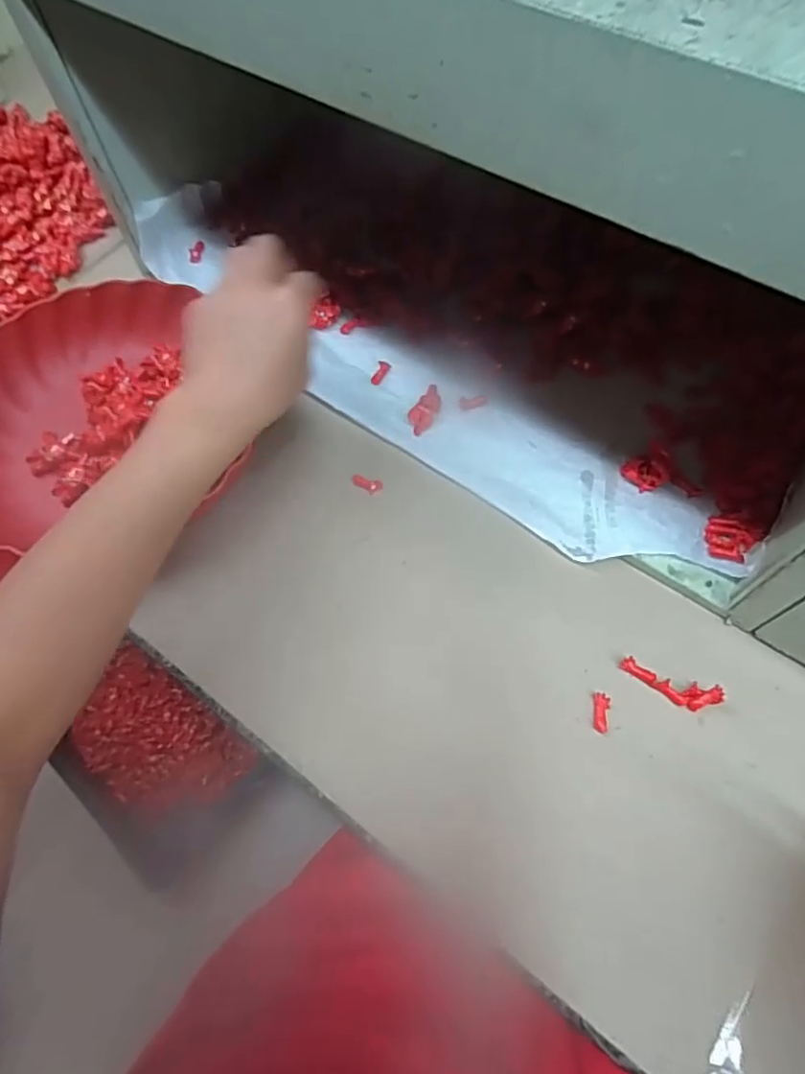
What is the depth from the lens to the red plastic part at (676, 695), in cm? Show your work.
Edge pixels: (618, 665), (724, 701)
Physical size across the view ≈ 7.2 cm
Size in pixels = √((724 − 618)² + (701 − 665)²) = 112 px
Focal length ≈ 590 px
Distance = focal length × physical size / size in pixels = 590 × 7.2 / 112 = 37.9 cm
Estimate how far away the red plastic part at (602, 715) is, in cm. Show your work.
Edge pixels: (601, 692), (602, 734)
Physical size across the view ≈ 2.7 cm
Size in pixels = √((602 − 601)² + (734 − 692)²) = 42 px
Distance = focal length × physical size / size in pixels = 590 × 2.7 / 42 = 37.9 cm
